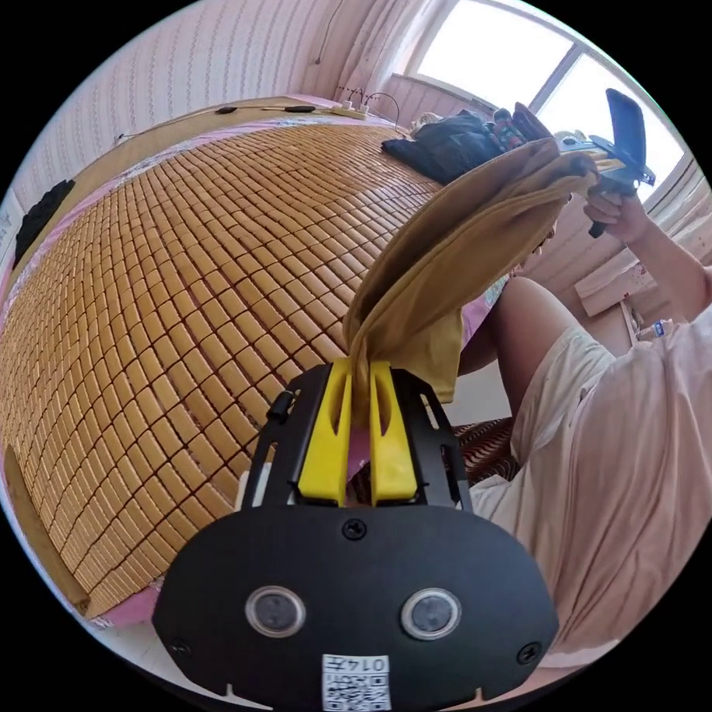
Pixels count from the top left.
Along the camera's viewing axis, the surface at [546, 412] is 9 inches out.
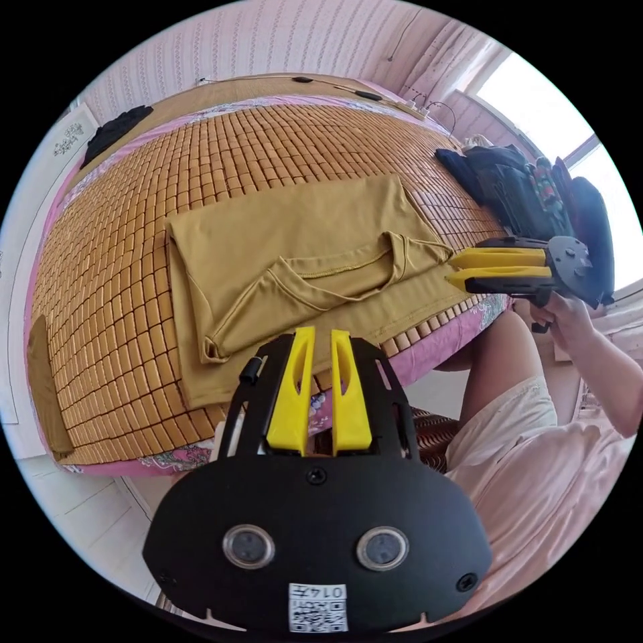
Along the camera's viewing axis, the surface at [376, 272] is 10 inches out.
